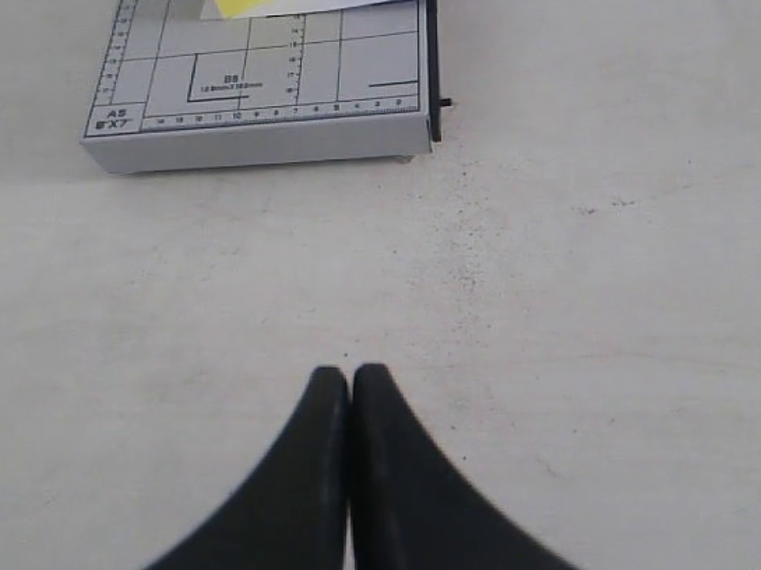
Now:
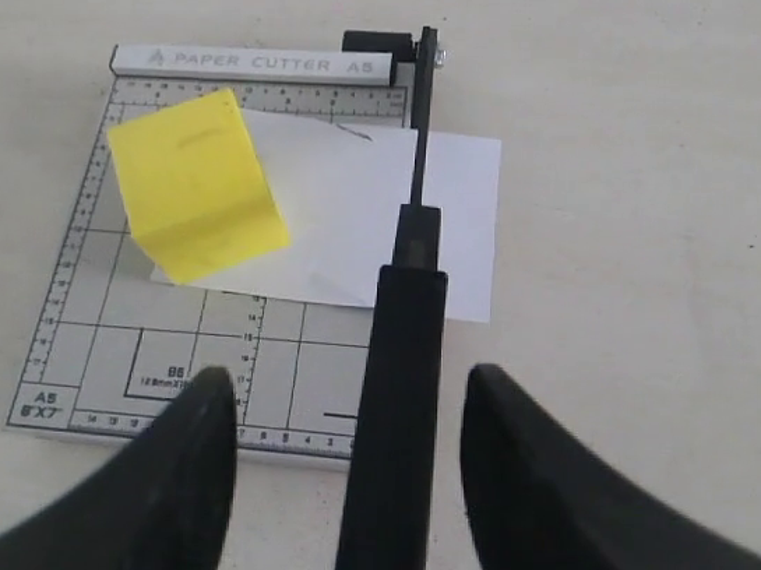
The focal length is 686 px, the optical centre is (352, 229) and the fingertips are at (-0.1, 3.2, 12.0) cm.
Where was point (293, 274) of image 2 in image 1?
out of view
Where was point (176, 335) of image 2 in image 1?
[228, 54]
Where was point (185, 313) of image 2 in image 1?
[234, 37]
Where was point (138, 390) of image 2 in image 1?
[199, 96]
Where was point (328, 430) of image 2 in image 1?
[375, 96]
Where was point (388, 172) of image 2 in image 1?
out of view
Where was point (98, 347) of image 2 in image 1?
[159, 72]
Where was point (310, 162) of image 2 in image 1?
out of view
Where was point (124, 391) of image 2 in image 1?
[187, 98]
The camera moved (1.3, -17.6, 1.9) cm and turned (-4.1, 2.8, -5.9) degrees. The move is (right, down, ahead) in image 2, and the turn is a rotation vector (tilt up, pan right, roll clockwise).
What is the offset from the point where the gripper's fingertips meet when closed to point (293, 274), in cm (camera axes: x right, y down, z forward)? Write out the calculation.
In image 1: out of view, so can't triangulate
Depth ≈ 33.9 cm
Right of the camera = (x - centre x) × depth / focal length = (293 - 352) × 33.9 / 686 = -2.9 cm
Down from the camera = (y - centre y) × depth / focal length = (274 - 229) × 33.9 / 686 = 2.2 cm
Offset = (right, down, depth) - fingertips = (-2.9, 2.2, 33.9) - (-0.1, 3.2, 12.0) = (-2.8, -1.0, 21.9) cm
Between the fingers? no
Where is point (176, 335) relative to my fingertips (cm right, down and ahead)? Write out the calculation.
In image 1: (228, 54)
Lens distortion: small
Without the rotation = (228, 54) rotated by (4.1, -2.8, 5.9) degrees = (212, -15)
Shift in y = -15 - 335 = -350 px
Pixels from centre = -15 - 229 = -244 px
Depth = (focal length × move down - pixels from centre × move ahead) / shift = (686 × (-17.6) - (-244) × 1.9) / (-350) = (-12073.6 - (-463.6)) / (-350) = -11610 / (-350) = 33.2 cm
Right of the camera = (x - centre x) × depth / focal length = (176 - 352) × 33.2 / 686 = -8.5 cm
Down from the camera = (y - centre y) × depth / focal length = (335 - 229) × 33.2 / 686 = 5.1 cm
Offset = (right, down, depth) - fingertips = (-8.5, 5.1, 33.2) - (-0.1, 3.2, 12.0) = (-8.4, 1.9, 21.2) cm
Between the fingers? no
